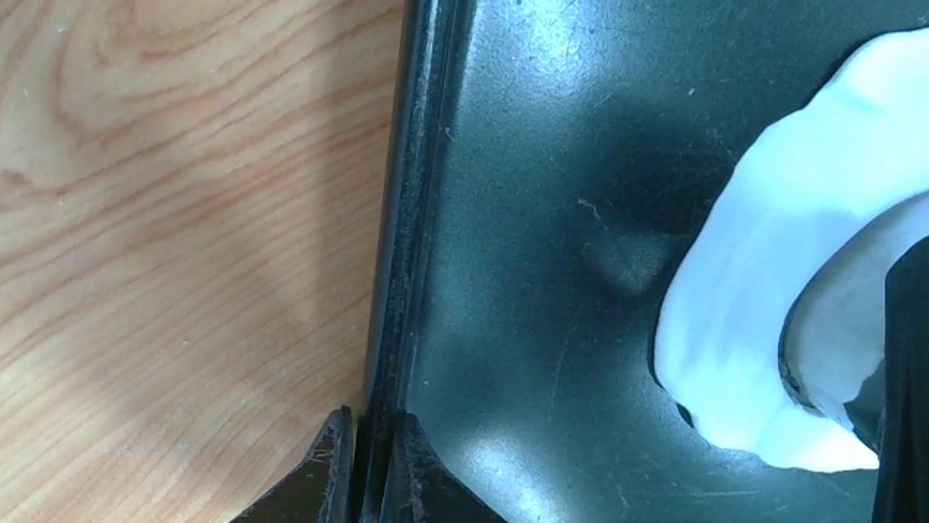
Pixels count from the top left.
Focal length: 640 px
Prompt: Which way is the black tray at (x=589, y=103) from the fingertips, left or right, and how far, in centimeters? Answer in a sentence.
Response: The side-to-side move that centers the gripper on the black tray at (x=589, y=103) is 4.3 centimeters to the right.

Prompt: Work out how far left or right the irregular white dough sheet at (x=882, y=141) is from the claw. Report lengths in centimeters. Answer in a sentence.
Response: The sideways correction needed to align the end effector with the irregular white dough sheet at (x=882, y=141) is 11.1 centimeters to the right.

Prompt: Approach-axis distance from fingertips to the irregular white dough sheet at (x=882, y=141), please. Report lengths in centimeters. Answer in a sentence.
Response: In the pointing direction, the distance still to close between the jaws and the irregular white dough sheet at (x=882, y=141) is 4.1 centimeters.

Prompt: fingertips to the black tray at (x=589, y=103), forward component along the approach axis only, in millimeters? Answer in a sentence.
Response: The remaining forward travel before the fingers are even with the black tray at (x=589, y=103) is 36 millimeters.

